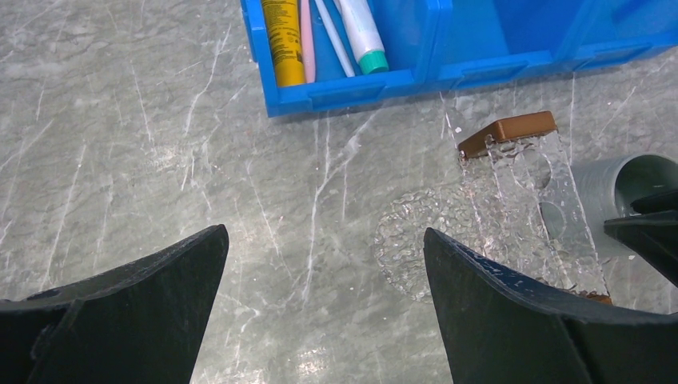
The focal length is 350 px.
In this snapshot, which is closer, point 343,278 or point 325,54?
point 343,278

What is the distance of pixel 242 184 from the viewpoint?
13.63 inches

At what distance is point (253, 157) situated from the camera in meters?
0.352

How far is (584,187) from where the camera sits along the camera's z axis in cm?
32.5

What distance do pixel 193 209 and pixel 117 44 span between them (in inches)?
7.52

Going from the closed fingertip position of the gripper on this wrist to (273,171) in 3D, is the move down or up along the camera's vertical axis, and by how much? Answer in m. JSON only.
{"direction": "up", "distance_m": 0.040}

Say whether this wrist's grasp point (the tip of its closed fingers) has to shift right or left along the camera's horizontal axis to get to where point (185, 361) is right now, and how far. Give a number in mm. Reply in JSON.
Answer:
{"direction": "left", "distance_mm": 44}

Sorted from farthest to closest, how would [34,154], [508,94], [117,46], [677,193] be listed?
[508,94], [117,46], [34,154], [677,193]

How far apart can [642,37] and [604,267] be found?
25.4 centimetres

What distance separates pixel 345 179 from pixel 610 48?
1.031 ft

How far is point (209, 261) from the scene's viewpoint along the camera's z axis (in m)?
0.132

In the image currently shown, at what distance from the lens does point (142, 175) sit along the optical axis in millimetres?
336

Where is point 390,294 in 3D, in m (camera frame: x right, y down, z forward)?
(0.053, 0.101, 0.348)

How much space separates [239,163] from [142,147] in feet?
0.313

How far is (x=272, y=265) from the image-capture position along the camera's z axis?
0.338 metres

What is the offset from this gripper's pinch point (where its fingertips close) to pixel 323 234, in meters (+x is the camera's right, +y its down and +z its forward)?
(-0.009, 0.023, 0.200)

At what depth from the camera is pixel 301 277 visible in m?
0.340

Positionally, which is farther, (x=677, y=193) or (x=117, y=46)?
(x=117, y=46)

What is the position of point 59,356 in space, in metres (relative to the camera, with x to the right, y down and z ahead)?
(-0.050, 0.029, 0.062)

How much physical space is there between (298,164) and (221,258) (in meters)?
0.218

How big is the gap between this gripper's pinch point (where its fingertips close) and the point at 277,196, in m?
0.207

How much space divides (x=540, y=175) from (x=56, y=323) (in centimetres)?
35.1

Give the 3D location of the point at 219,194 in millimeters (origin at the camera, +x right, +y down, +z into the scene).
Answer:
(-118, 0, 342)

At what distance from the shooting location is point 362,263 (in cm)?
34.9

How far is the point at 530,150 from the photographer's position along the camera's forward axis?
1.043ft

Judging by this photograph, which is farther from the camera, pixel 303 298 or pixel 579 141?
pixel 579 141

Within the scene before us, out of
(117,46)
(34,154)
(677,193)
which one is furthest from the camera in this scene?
(117,46)
